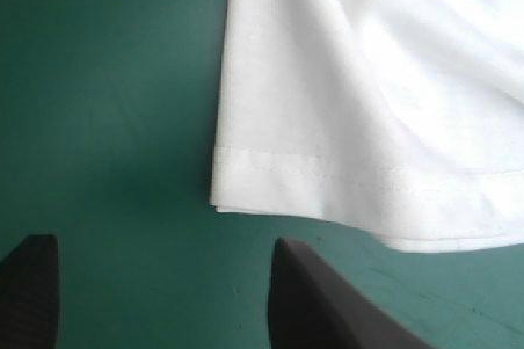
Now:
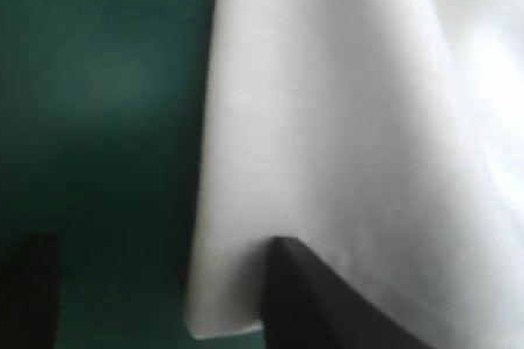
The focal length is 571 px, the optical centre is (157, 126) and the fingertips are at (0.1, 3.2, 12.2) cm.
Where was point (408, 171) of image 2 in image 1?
[337, 87]
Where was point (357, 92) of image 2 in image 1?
[308, 57]
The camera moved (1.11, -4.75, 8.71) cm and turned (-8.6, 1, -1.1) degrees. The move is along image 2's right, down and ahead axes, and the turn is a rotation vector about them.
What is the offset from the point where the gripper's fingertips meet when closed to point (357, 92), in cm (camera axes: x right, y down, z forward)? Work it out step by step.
Match in image 1: (308, 57)
Lens distortion: small
Without the rotation = (308, 57) rotated by (8.6, -1, 1.1) degrees = (304, -29)
Shift in y = -29 − 92 = -121 px
Pixels from centre = -29 − 126 = -155 px
Depth = (focal length × move down − pixels from centre × move ahead) ÷ shift = (571 × (-4.75) − (-155) × 8.71) ÷ (-121) = (-2712.25 − (-1350.05)) ÷ (-121) = -1362.2 ÷ (-121) = 11.3 cm
Right of the camera = (x − centre x) × depth ÷ focal length = (357 − 157) × 11.3 ÷ 571 = 4.0 cm
Down from the camera = (y − centre y) × depth ÷ focal length = (92 − 126) × 11.3 ÷ 571 = -0.7 cm
Offset = (right, down, depth) − fingertips = (4.0, -0.7, 11.3) − (0.1, 3.2, 12.2) = (3.9, -3.9, -0.9) cm
Between the fingers? no
